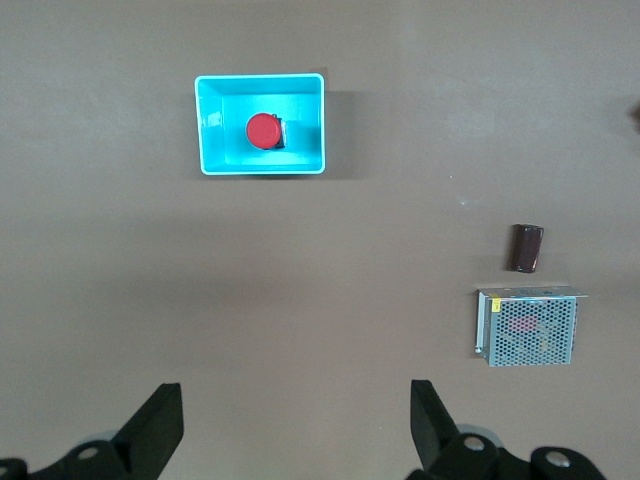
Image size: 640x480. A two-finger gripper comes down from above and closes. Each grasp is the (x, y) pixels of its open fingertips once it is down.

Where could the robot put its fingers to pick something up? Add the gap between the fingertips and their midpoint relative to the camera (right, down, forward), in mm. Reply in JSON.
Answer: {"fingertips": [[503, 246], [545, 248]], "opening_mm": 58, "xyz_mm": [272, 4, 520]}

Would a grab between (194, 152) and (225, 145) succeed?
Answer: Yes

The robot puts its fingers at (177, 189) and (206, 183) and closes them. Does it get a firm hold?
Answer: No

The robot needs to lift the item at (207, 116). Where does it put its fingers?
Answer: [[245, 71], [250, 95]]

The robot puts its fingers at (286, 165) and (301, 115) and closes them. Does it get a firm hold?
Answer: No

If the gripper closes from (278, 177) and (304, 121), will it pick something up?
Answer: No

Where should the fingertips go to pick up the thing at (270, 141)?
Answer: [[261, 157], [274, 107]]

